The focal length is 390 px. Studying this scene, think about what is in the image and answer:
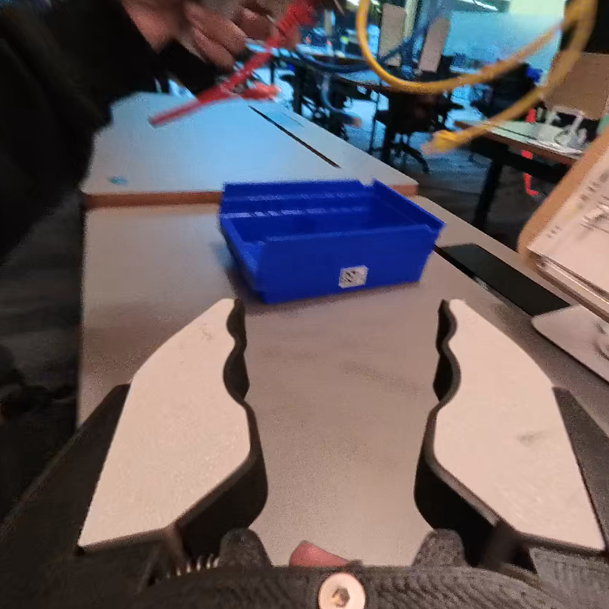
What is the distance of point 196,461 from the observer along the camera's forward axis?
0.073 m

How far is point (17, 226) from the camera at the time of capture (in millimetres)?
355

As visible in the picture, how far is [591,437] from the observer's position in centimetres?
7.0

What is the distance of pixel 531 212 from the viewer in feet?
10.315

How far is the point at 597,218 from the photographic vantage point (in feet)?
1.483

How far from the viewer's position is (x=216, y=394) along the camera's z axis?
0.089m

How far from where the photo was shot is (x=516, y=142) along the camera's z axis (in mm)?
1866

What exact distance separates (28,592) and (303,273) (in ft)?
1.593

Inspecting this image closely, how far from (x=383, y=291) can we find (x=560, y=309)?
0.931ft

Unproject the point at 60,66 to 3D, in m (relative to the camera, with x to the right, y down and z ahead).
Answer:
(-0.173, -0.171, 0.315)

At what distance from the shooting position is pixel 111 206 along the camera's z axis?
30.91 inches

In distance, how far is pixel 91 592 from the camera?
0.055 m

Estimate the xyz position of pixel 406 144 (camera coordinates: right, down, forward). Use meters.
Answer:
(1.077, -1.618, 4.024)

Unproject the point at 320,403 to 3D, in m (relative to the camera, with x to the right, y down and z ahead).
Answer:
(0.020, 0.104, 0.403)
